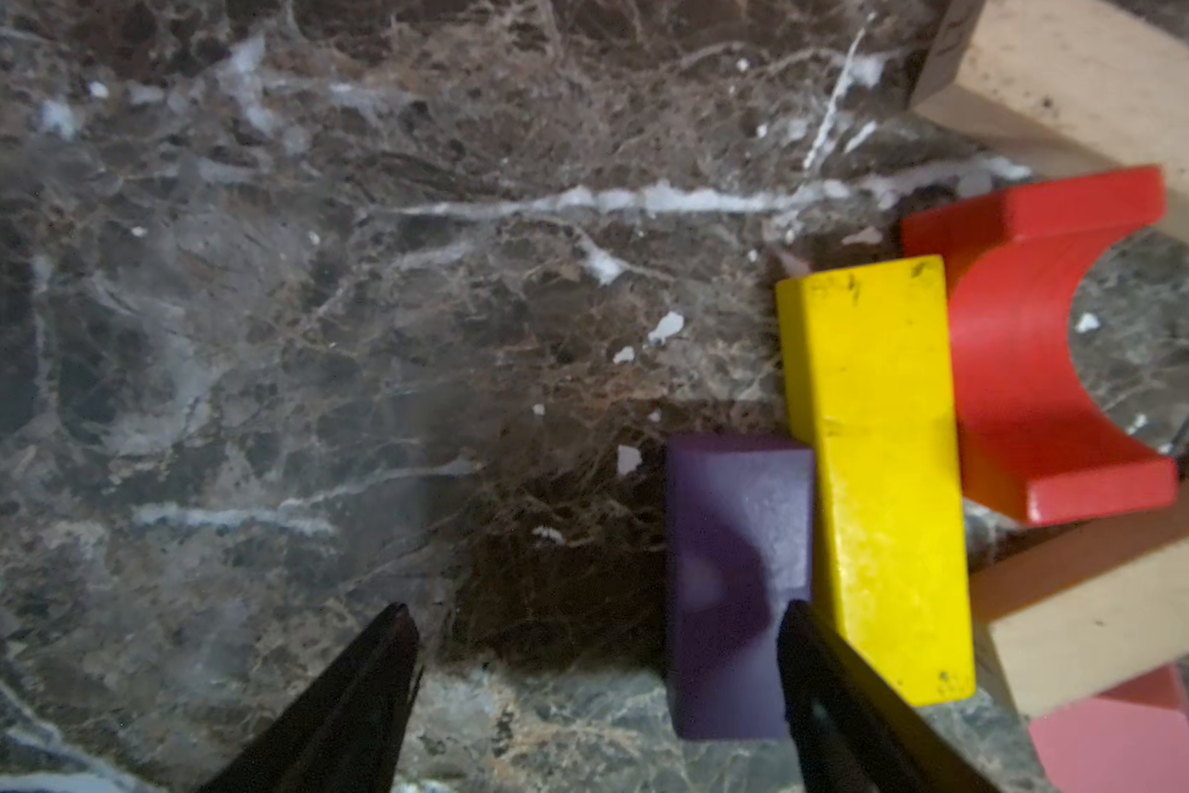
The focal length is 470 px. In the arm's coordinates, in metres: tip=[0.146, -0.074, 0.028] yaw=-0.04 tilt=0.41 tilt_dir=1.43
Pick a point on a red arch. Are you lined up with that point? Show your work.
Red arch: at (1052, 466)
Going straight down, the gripper lands at: (590, 577)
Error right in the picture ≈ 0.084 m
Error up in the picture ≈ 0.032 m
Picture right, in the arm's axes = (cos(yaw), sin(yaw)) = (cos(-0.04), sin(-0.04)) = (0.999, -0.040)
Picture up, in the arm's axes = (-sin(yaw), cos(yaw)) = (0.040, 0.999)
Move = error right × picture right + error up × picture up = 0.084 × (0.999, -0.040) + 0.032 × (0.040, 0.999) = (0.085, 0.029) m
Goal = tip + move = (0.146, -0.074) + (0.085, 0.029) = (0.231, -0.045) m
Distance to move = √(0.085² + 0.029²) = 0.090 m
Lined up (within 0.02 m)? 0.090 ≥ 0.02, so no
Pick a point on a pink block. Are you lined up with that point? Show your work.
Pink block: at (1118, 741)
Going straight down, the gripper lands at: (590, 577)
Error right in the picture ≈ 0.130 m
Error up in the picture ≈ -0.040 m
Picture right, in the arm's axes = (cos(yaw), sin(yaw)) = (cos(-0.04), sin(-0.04)) = (0.999, -0.040)
Picture up, in the arm's axes = (-sin(yaw), cos(yaw)) = (0.040, 0.999)
Move = error right × picture right + error up × picture up = 0.130 × (0.999, -0.040) + (-0.040) × (0.040, 0.999) = (0.128, -0.045) m
Goal = tip + move = (0.146, -0.074) + (0.128, -0.045) = (0.274, -0.119) m
Distance to move = √(0.128² + (-0.045)²) = 0.136 m
Lined up (within 0.02 m)? 0.136 ≥ 0.02, so no
